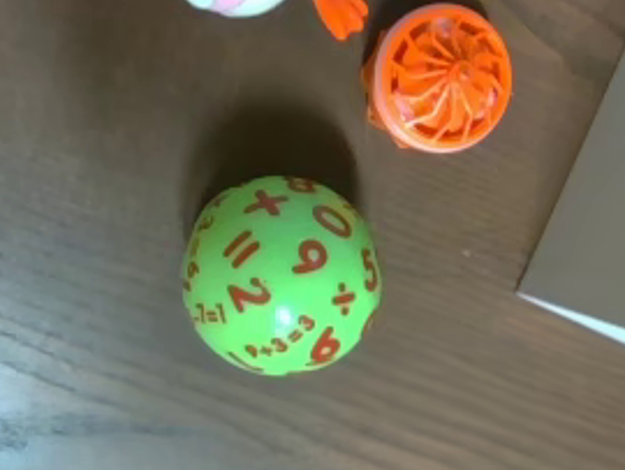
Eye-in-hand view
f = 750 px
Were the photo printed and hung upside down on a wall, which of the orange disc or the green number ball would be seen nearer the ceiling?

the green number ball

If only the left half of the picture were blacked out, would the orange disc be mostly blacked out too?

no

Which way, leftward or rightward in the camera's view, must the green number ball be slid to knock into the orange disc?

rightward

In top-left-origin pixel coordinates, would checking whether the y of the green number ball is below the y of the orange disc numerically return true?

no

